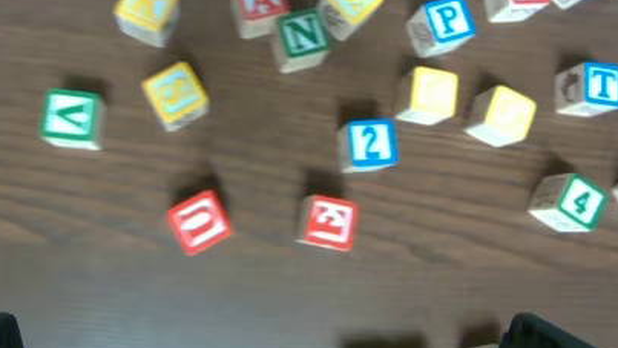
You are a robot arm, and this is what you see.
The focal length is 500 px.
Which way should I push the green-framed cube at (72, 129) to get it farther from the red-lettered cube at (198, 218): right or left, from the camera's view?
left
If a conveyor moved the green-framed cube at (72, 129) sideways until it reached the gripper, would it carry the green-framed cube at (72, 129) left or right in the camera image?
right
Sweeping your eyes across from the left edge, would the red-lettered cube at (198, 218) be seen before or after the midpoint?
before
